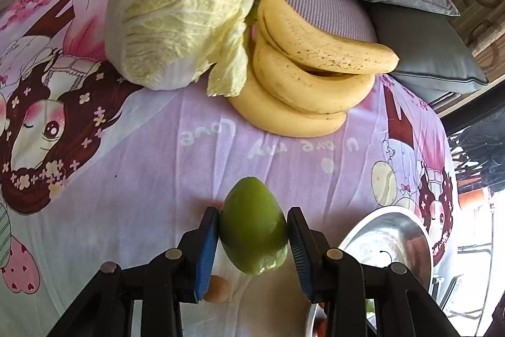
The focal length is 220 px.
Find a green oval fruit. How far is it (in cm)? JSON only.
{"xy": [253, 235], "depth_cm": 9.9}
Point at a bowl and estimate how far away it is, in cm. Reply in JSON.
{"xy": [390, 235], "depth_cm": 23.5}
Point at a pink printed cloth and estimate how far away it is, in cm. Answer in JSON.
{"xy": [86, 168], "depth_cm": 15.6}
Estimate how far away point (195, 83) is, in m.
0.212
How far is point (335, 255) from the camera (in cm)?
7.5
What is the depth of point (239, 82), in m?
0.144
